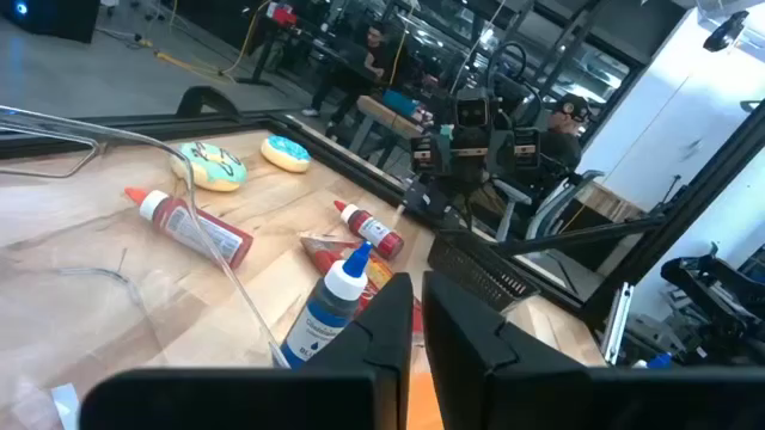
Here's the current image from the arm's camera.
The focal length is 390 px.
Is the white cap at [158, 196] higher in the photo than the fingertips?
Yes
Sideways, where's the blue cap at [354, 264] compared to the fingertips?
Left by 32 mm
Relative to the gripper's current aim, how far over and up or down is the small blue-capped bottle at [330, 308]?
Left by 48 mm; down by 95 mm
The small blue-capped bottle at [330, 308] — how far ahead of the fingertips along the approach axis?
134 mm
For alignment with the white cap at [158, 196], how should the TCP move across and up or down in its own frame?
Left by 218 mm; down by 45 mm
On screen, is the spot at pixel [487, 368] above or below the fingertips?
Below
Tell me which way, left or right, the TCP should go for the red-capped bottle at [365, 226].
Left
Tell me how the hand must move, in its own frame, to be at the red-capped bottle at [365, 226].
Left by 40 mm; down by 141 mm; forward by 414 mm
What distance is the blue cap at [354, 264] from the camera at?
268 mm
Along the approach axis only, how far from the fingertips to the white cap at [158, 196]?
239 mm
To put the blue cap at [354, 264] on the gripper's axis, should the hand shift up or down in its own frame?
Down
